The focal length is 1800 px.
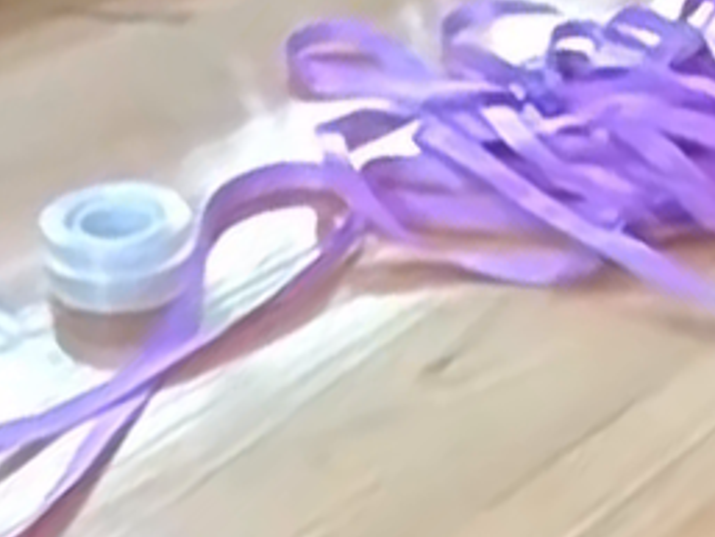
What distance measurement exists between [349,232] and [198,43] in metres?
0.188

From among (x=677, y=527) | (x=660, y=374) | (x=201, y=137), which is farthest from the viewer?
(x=201, y=137)

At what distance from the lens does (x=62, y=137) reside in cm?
68.7

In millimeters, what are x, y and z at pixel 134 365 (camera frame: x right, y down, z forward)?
(-67, 29, 539)

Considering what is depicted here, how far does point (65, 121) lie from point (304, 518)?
268 millimetres

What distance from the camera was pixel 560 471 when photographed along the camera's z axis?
1.635 ft

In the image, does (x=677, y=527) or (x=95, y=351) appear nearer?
(x=677, y=527)

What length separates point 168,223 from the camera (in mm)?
581

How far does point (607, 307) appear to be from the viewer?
1.860 feet

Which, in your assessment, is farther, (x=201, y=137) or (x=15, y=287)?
(x=201, y=137)

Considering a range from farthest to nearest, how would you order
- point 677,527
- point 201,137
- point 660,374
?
point 201,137 → point 660,374 → point 677,527

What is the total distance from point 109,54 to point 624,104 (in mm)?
220

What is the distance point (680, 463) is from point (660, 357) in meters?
0.053

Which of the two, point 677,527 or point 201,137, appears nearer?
point 677,527

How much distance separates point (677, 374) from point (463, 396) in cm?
6.5

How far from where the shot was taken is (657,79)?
0.698m

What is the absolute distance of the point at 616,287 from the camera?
0.575m

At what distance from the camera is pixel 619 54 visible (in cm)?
71.7

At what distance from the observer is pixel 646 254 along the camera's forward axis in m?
0.591

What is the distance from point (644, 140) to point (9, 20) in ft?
0.997

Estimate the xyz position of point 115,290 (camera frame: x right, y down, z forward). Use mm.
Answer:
(-78, 7, 578)

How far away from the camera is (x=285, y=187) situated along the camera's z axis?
62.4cm

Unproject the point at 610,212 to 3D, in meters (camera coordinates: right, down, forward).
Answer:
(0.085, -0.019, 0.609)
